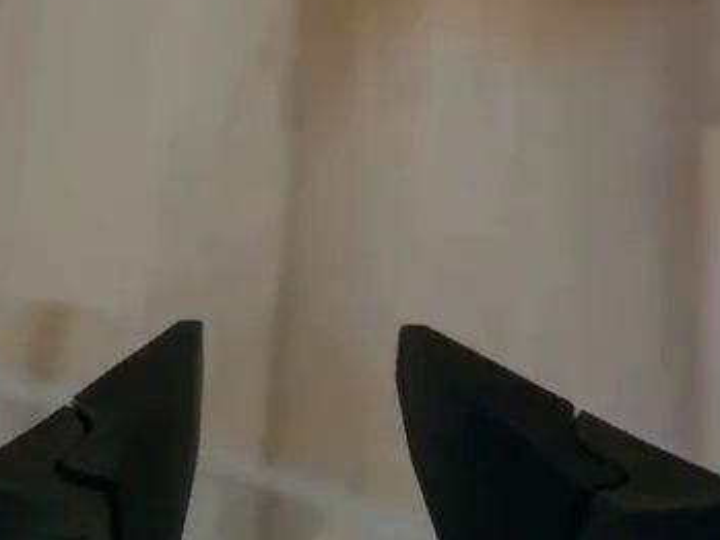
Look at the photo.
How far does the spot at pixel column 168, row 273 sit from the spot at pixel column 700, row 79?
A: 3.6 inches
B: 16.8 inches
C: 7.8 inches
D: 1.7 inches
C: 7.8 inches
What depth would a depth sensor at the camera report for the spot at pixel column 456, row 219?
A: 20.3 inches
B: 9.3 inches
B: 9.3 inches
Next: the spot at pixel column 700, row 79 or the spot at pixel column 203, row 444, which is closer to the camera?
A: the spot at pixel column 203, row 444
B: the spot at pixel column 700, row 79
A: the spot at pixel column 203, row 444
